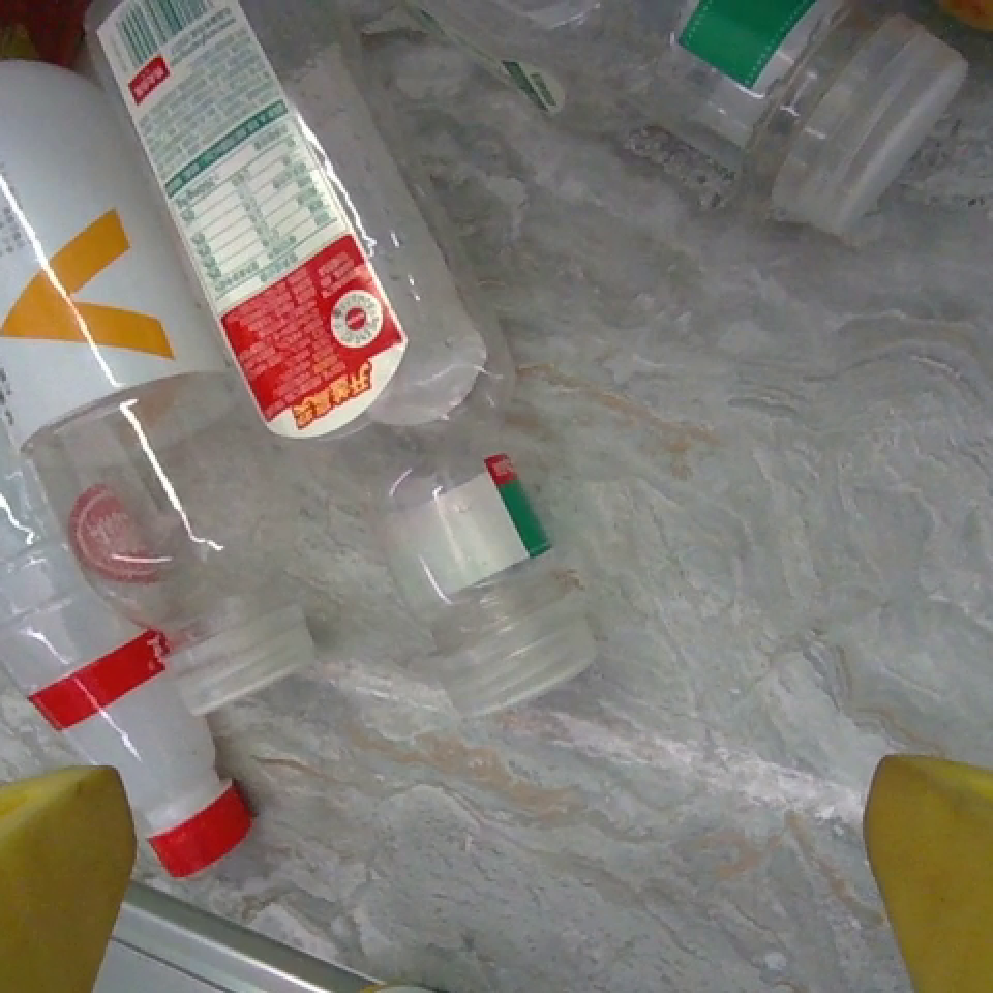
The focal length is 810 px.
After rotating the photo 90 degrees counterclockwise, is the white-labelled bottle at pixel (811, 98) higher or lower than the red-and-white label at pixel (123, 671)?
Higher
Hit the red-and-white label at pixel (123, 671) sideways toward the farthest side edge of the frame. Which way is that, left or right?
Right
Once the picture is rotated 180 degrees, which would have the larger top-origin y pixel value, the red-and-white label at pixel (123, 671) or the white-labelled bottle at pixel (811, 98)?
The white-labelled bottle
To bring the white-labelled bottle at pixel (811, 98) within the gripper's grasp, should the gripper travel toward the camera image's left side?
No
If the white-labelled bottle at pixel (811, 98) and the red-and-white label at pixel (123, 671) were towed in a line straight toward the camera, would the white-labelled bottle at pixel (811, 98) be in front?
Yes
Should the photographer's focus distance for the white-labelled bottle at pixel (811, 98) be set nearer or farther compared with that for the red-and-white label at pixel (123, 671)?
Nearer
